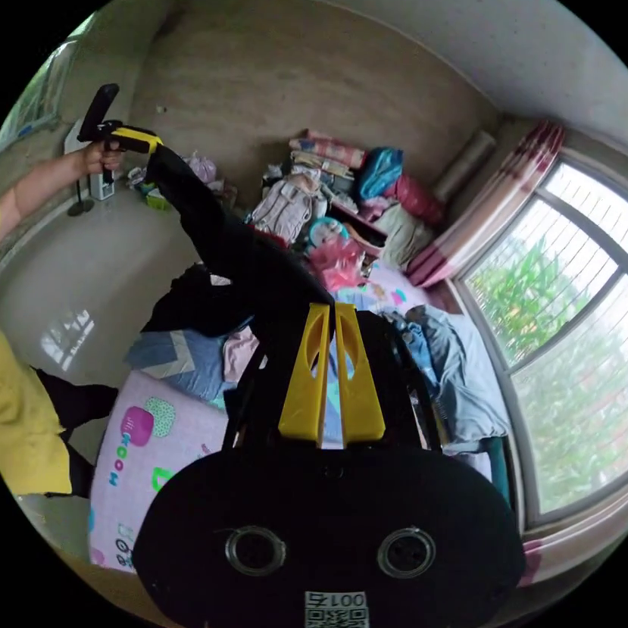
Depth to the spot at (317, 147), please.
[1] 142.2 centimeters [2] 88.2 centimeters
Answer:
1
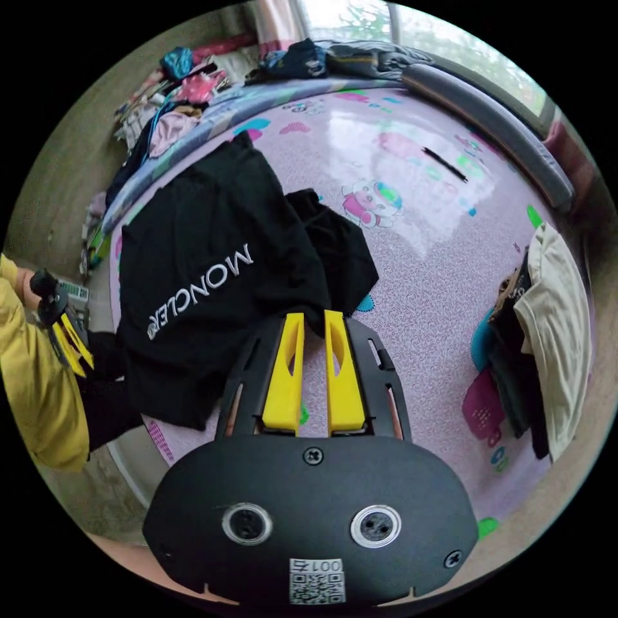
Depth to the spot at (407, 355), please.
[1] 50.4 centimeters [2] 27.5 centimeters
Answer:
2
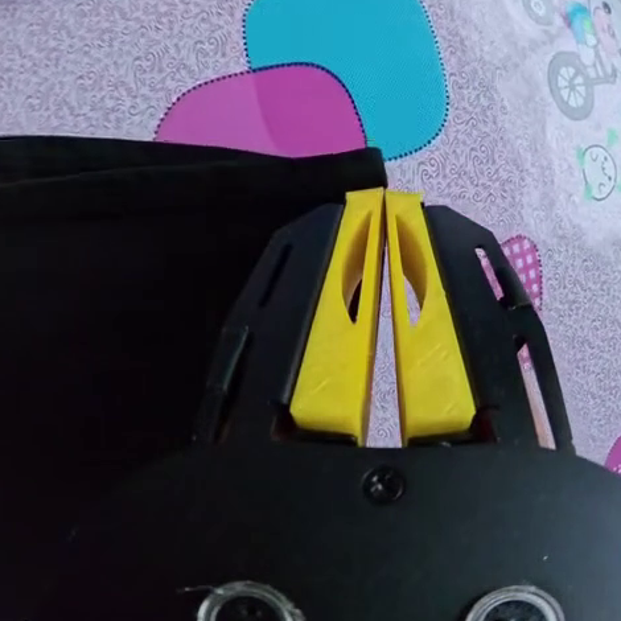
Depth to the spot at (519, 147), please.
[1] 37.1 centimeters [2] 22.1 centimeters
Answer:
2
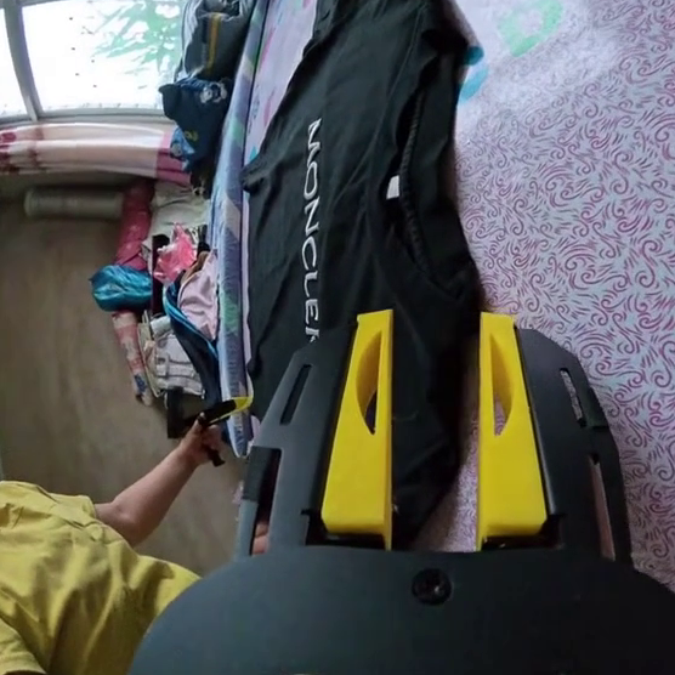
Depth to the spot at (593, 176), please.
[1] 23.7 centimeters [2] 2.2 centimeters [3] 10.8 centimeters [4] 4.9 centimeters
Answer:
3
